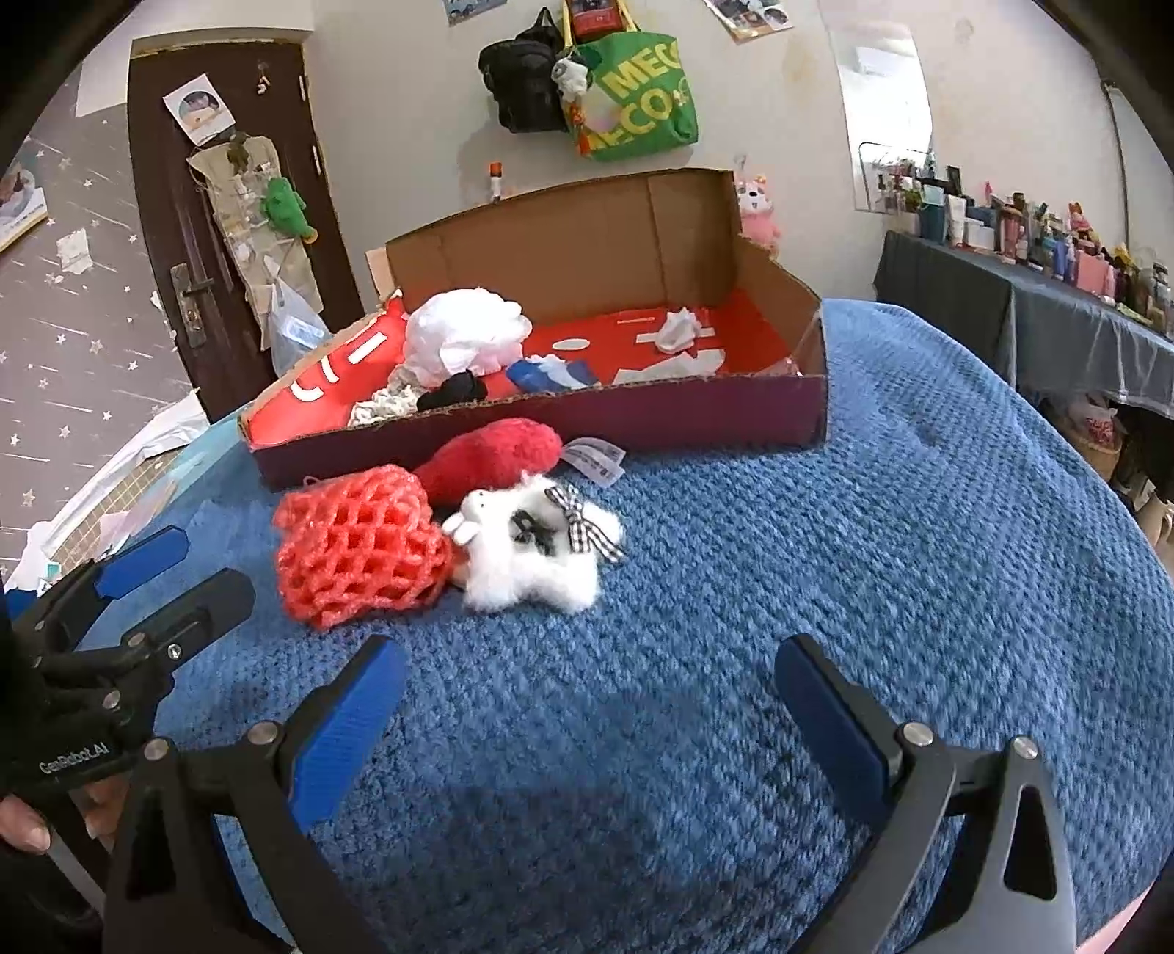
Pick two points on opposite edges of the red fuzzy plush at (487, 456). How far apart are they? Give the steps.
Physical span ≈ 2.7 cm
Edges: (476, 429), (500, 488)
Span in pixels = √((500 - 476)² + (488 - 429)²) = 64 px
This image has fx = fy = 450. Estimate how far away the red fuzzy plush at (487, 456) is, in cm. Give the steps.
Distance = focal length · physical span / span in pixels = 450 · 2.7 / 64 = 19.0 cm
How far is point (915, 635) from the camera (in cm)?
11.0
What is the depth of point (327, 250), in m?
1.242
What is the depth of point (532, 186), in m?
1.103
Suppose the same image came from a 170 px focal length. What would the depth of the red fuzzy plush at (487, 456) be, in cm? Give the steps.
Distance = focal length · physical span / span in pixels = 170 · 2.7 / 64 = 7.2 cm
